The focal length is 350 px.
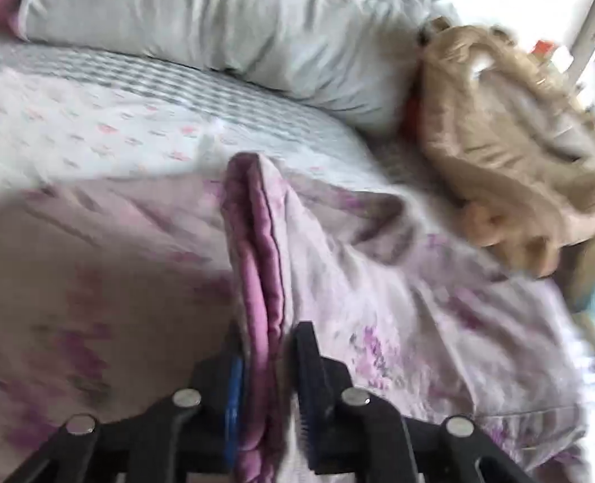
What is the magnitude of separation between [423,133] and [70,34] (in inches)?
26.88

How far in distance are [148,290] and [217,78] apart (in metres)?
0.51

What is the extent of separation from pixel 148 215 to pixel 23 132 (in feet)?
0.54

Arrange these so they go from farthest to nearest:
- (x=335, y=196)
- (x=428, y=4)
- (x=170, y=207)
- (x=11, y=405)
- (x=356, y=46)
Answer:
(x=428, y=4), (x=356, y=46), (x=335, y=196), (x=170, y=207), (x=11, y=405)

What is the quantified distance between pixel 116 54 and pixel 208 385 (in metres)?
0.60

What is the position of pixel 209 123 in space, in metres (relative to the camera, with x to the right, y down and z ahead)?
(-0.102, -0.140, 0.387)

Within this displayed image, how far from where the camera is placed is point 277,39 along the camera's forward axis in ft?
1.69

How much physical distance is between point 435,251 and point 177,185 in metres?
0.29

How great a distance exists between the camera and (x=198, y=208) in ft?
0.93

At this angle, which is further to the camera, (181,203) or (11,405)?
(181,203)

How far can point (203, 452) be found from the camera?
0.06 m

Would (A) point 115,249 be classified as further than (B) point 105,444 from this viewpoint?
Yes

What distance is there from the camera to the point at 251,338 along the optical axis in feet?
0.35

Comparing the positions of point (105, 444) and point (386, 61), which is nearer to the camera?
point (105, 444)

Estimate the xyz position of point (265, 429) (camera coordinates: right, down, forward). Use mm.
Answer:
(-9, 60, 99)

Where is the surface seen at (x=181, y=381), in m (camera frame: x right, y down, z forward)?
(-0.062, 0.077, 0.171)

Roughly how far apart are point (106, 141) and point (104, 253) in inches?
6.10

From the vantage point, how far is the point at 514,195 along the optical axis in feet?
1.57

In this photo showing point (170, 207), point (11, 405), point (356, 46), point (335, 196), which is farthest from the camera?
point (356, 46)

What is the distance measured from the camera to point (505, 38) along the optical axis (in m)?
0.53

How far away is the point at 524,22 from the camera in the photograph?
0.94 metres

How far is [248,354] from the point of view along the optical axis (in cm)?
10.4

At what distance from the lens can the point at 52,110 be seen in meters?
0.27
